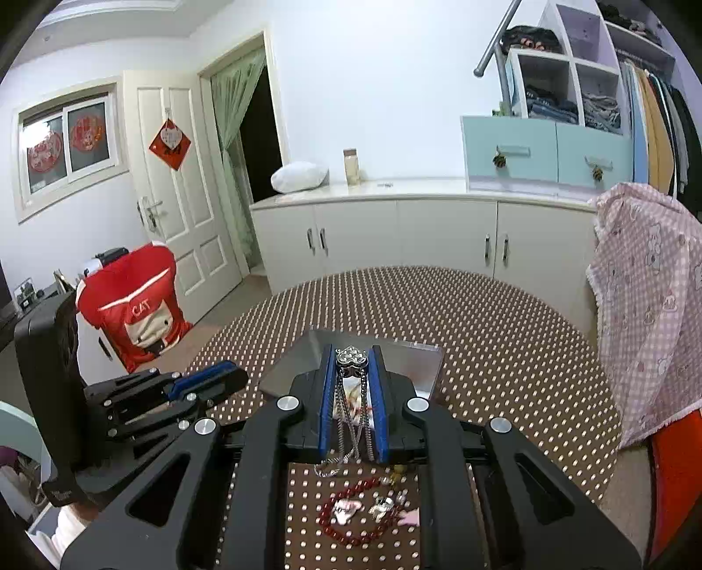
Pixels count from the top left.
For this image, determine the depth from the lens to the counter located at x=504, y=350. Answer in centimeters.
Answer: roughly 28.9 cm
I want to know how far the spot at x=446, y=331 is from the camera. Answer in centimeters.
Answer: roughly 34.5 cm
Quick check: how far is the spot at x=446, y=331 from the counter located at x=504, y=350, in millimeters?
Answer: roughly 85 mm
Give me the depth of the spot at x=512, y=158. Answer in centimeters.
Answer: roughly 77.9 cm
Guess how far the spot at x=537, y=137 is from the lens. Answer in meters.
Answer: roughly 0.692 m
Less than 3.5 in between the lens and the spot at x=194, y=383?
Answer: no
